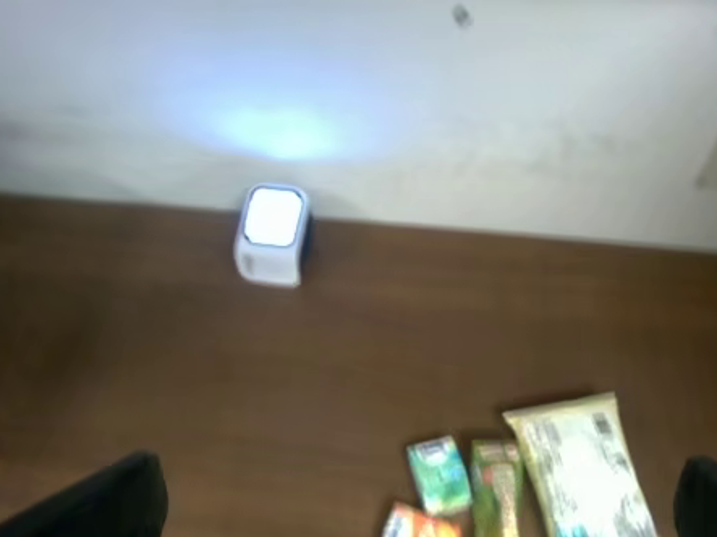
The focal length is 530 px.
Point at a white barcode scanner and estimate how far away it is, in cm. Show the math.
Pixel: (277, 211)
Edges: (264, 284), (279, 185)
Apparent size = √((279 − 264)² + (284 − 185)²) = 100 px
Actual size ≈ 14.5 cm
Distance from the camera = focal length × actual size / apparent size = 530 × 14.5 / 100 = 76.8 cm
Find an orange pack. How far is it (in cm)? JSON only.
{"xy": [420, 536], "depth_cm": 54.3}
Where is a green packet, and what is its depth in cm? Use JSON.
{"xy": [496, 463], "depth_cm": 56.6}
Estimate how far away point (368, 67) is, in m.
0.64
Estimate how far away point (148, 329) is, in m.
0.72
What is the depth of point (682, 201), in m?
0.76
